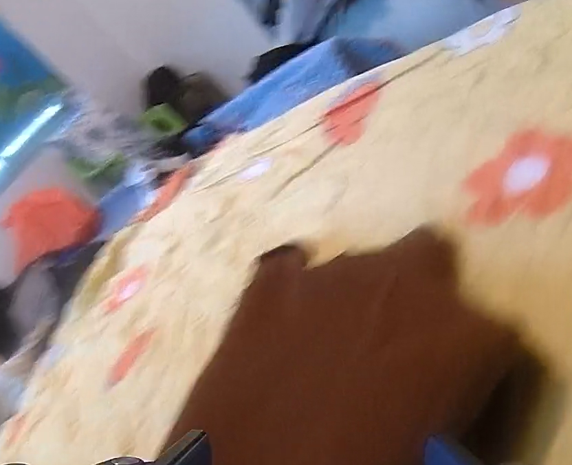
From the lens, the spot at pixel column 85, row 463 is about 43.0 centimeters away.
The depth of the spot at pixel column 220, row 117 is 115.8 centimeters.
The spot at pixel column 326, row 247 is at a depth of 40.5 centimeters.
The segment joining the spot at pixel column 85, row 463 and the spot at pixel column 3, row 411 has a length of 43.4 centimeters.
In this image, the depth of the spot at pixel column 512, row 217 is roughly 28.4 centimeters.
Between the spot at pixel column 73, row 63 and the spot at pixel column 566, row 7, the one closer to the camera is the spot at pixel column 566, row 7.
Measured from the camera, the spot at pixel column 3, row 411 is 74.4 centimeters away.
